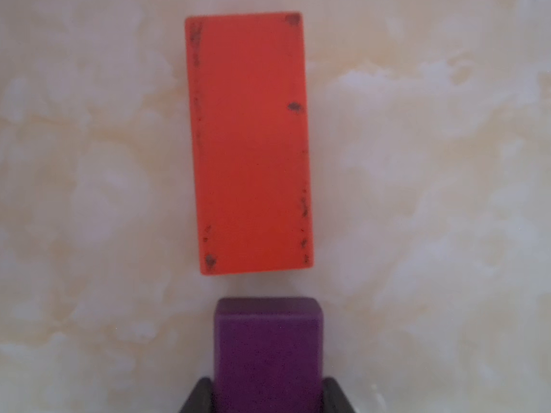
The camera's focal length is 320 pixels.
Which of the orange painted rectangular block @ column 246, row 69 or the purple block @ column 266, row 331 would a wiper moving upward from the image's bottom border reach sooner? -> The purple block
Sweeping upward from the bottom border of the picture, would the orange painted rectangular block @ column 246, row 69 be reached after the purple block @ column 266, row 331? -> Yes
